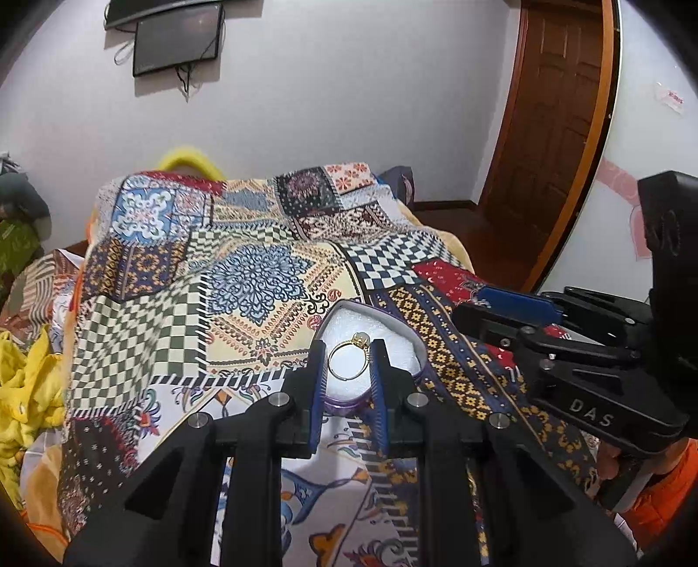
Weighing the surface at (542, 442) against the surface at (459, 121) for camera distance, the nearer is the surface at (542, 442).
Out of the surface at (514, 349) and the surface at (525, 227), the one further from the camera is the surface at (525, 227).
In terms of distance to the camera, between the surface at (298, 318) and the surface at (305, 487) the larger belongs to the surface at (298, 318).
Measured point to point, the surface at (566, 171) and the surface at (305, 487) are 191.3 centimeters apart.
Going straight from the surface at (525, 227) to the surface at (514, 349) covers 192.5 centimeters.
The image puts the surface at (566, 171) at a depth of 115.6 centimeters.
